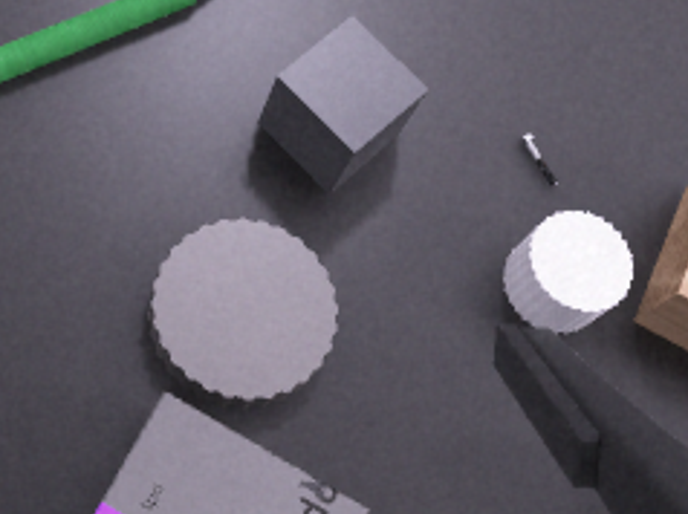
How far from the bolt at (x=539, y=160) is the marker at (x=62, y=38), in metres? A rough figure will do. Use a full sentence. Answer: Measured in 3D, the distance from the marker at (x=62, y=38) to the bolt at (x=539, y=160) is 0.17 metres.
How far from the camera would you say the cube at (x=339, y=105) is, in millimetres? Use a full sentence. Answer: From the viewpoint of this photo, the cube at (x=339, y=105) is 421 millimetres away.
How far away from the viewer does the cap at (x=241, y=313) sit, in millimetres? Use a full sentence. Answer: The cap at (x=241, y=313) appears at a camera distance of 414 millimetres.
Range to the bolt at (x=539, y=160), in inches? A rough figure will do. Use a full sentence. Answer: In this image, the depth of the bolt at (x=539, y=160) is roughly 18 inches.
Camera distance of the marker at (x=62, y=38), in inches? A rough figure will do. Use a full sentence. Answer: From where the picture was taken, the marker at (x=62, y=38) is about 17 inches away.
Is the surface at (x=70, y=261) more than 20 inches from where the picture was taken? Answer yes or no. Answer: no
